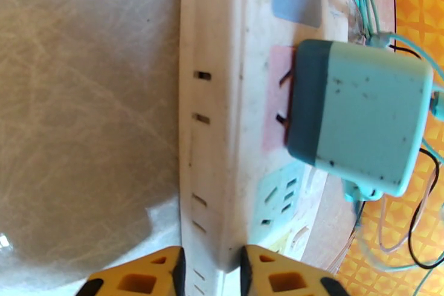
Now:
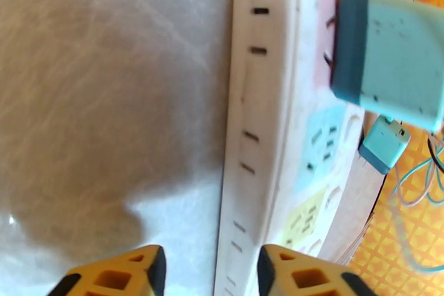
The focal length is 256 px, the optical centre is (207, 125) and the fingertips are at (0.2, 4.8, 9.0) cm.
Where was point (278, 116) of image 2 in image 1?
[223, 187]
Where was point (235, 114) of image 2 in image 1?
[185, 177]
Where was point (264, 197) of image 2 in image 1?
[217, 255]
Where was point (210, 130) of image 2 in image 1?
[163, 189]
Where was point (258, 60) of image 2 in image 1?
[202, 128]
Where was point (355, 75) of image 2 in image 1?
[310, 139]
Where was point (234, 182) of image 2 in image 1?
[189, 237]
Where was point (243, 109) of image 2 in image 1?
[191, 173]
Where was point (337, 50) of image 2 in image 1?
[292, 109]
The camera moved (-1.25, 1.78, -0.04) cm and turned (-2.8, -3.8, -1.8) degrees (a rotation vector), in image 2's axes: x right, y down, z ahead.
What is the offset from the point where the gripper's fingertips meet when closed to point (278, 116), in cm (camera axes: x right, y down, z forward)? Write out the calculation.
In image 1: (223, 187)
Lens distortion: small
With the camera's turn undone = (223, 187) rotated by (2.8, 3.8, 1.8) degrees = (238, 175)
Parallax in y = 175 - 116 = 59 px
Pixels from centre = 175 - 125 = 50 px
Depth = (focal length * move down - pixels from centre * move ahead) / parallax = (256 * 1.78 - 50 * (-0.04)) / 59 = (455.68 - (-2)) / 59 = 457.68 / 59 = 7.8 cm
Right of the camera = (x - centre x) * depth / focal length = (278 - 207) * 7.8 / 256 = 2.2 cm
Down from the camera = (y - centre y) * depth / focal length = (116 - 125) * 7.8 / 256 = -0.3 cm
Offset = (right, down, depth) - fingertips = (2.2, -0.3, 7.8) - (0.2, 4.8, 9.0) = (2.0, -5.1, -1.2) cm
Between the fingers? no
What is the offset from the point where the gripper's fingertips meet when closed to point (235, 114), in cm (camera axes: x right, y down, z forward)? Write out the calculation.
In image 1: (185, 177)
Lens distortion: small
With the camera's turn undone = (185, 177) rotated by (2.8, 3.8, 1.8) degrees = (201, 163)
Parallax in y = 163 - 114 = 49 px
Pixels from centre = 163 - 125 = 38 px
Depth = (focal length * move down - pixels from centre * move ahead) / parallax = (256 * 1.78 - 38 * (-0.04)) / 49 = (455.68 - (-1.52)) / 49 = 457.2 / 49 = 9.3 cm
Right of the camera = (x - centre x) * depth / focal length = (235 - 207) * 9.3 / 256 = 1.0 cm
Down from the camera = (y - centre y) * depth / focal length = (114 - 125) * 9.3 / 256 = -0.4 cm
Offset = (right, down, depth) - fingertips = (1.0, -0.4, 9.3) - (0.2, 4.8, 9.0) = (0.8, -5.2, 0.3) cm
Between the fingers? no
